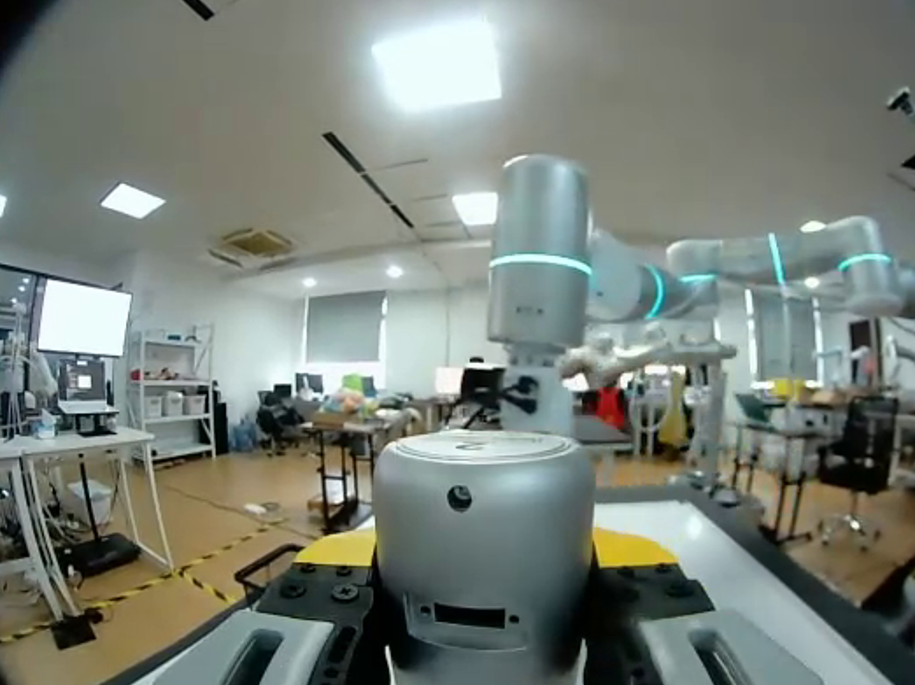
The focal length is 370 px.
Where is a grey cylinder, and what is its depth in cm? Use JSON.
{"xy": [540, 270], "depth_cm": 31.4}
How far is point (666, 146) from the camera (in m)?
2.082
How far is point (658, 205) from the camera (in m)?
3.010
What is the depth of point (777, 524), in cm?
160.4
